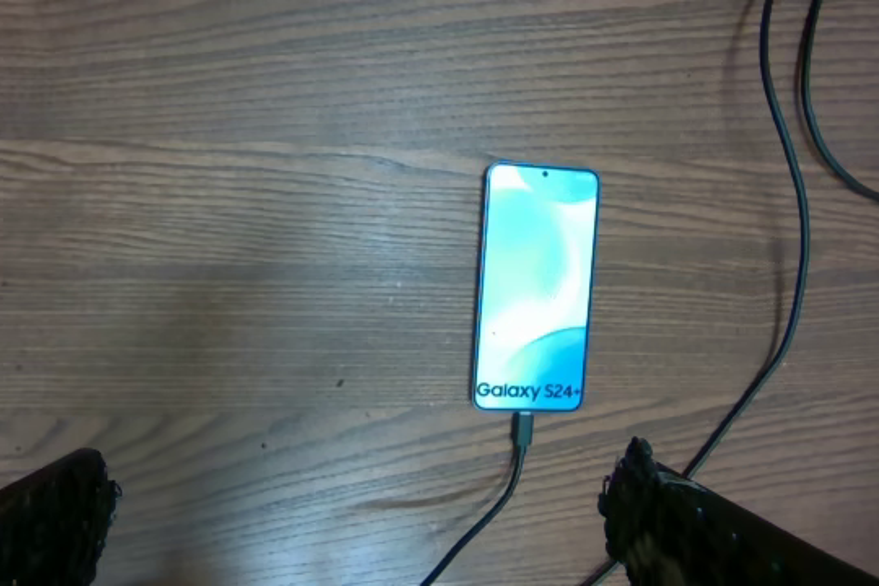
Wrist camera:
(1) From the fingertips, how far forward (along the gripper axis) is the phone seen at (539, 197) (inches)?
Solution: 10 inches
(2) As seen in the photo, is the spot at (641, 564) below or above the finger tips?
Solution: Below
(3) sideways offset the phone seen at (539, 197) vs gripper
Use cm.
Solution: Right 11 centimeters
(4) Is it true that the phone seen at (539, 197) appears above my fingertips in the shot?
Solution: Yes
